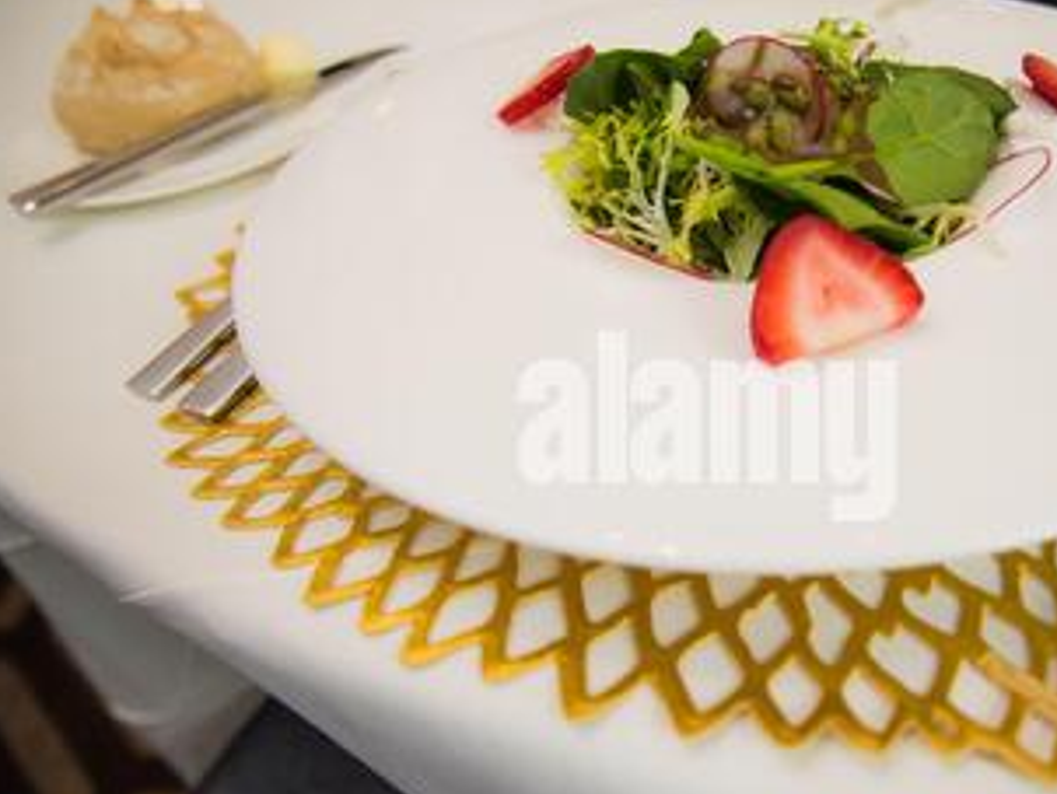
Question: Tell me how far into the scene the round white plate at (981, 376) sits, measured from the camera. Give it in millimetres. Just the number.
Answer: 334

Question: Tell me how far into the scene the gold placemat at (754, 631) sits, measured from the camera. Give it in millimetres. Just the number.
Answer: 342

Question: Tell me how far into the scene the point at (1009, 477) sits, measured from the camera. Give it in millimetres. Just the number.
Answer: 306

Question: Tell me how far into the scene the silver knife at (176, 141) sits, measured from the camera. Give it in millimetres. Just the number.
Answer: 525

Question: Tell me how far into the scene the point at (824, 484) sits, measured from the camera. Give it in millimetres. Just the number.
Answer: 303

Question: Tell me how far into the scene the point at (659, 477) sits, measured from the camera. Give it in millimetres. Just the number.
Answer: 310

